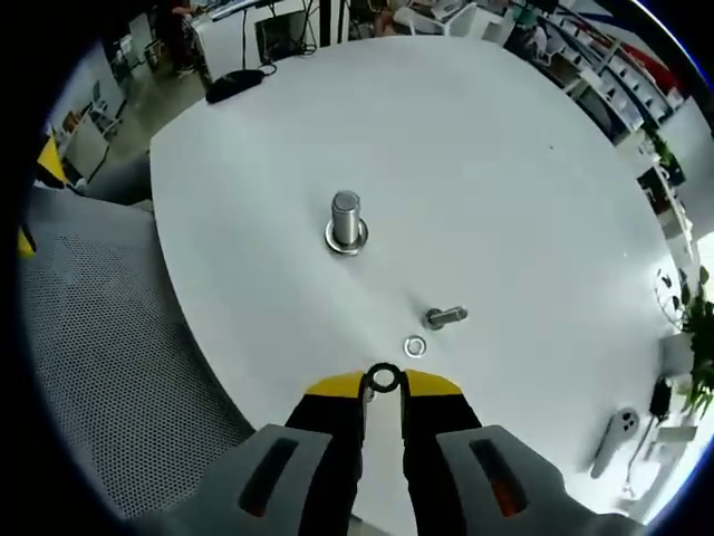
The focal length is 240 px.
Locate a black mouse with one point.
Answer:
[237, 80]

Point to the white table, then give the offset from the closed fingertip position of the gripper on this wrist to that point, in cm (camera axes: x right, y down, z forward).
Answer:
(502, 168), offset (16.3, -19.4, 14.3)

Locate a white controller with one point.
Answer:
[617, 431]

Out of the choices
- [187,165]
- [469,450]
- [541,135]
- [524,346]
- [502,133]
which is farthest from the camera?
[541,135]

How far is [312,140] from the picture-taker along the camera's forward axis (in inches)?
9.79

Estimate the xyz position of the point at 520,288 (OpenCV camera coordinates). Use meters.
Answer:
(0.156, 0.021, 0.221)

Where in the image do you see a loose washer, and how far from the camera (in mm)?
[414,346], 193 mm

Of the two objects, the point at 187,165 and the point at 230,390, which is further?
the point at 187,165

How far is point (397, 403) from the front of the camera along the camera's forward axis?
17.7cm

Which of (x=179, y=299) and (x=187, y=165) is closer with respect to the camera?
(x=179, y=299)

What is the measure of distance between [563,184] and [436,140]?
24.2 centimetres

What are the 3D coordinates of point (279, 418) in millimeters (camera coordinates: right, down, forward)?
(-83, 128, 161)

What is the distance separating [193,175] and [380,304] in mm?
284

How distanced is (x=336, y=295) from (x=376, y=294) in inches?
1.36

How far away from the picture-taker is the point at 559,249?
244mm

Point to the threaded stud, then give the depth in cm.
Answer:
[347,221], 16.2 cm

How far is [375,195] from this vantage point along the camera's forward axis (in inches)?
9.12

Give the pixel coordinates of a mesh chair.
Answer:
[100,369]

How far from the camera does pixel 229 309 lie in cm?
18.3

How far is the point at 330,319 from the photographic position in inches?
7.57

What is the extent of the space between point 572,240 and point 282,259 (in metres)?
0.376

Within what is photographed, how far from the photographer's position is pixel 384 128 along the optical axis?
0.265 metres

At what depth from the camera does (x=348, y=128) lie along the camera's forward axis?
259 millimetres
